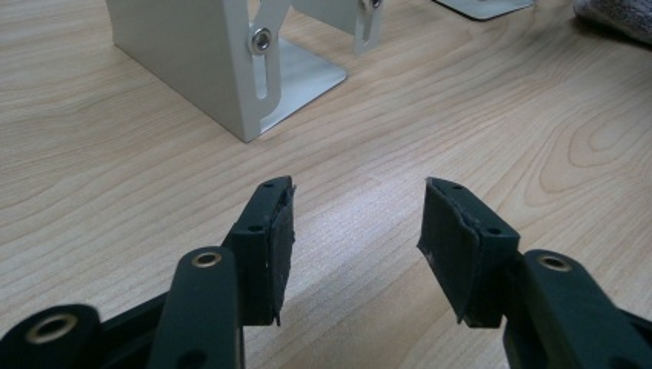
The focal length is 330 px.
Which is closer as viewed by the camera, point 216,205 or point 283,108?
point 216,205

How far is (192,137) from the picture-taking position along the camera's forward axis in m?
0.17

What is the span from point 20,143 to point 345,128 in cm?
15.9

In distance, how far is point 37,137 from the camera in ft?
0.53

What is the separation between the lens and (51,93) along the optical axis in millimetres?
185

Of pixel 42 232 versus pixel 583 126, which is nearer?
pixel 42 232

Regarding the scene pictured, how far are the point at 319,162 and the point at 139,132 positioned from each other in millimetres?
93

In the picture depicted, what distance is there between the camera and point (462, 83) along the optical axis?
0.708ft

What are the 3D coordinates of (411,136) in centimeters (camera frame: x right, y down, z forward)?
(4.6, -2.6, 18.0)

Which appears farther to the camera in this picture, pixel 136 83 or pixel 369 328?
pixel 136 83

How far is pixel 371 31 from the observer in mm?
196

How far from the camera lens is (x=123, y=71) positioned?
202 millimetres

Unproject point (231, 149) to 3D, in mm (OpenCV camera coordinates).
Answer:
(-47, -17, 165)

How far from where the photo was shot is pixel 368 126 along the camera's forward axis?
18.3cm

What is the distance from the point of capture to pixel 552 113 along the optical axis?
0.20 m

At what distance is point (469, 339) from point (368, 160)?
8.8cm

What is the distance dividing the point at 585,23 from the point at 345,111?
25.6cm
